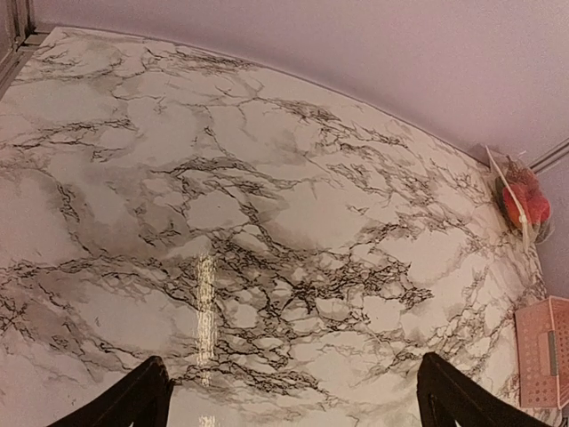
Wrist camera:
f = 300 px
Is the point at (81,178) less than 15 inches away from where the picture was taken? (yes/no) yes
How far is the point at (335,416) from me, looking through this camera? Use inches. Its depth is about 9.3 inches.
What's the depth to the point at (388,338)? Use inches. Maybe 11.7 inches.
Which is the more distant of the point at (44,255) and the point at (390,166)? The point at (390,166) sits farther back.
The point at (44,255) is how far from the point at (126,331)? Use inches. Approximately 3.6 inches.
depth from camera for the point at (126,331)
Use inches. Approximately 7.7 inches.
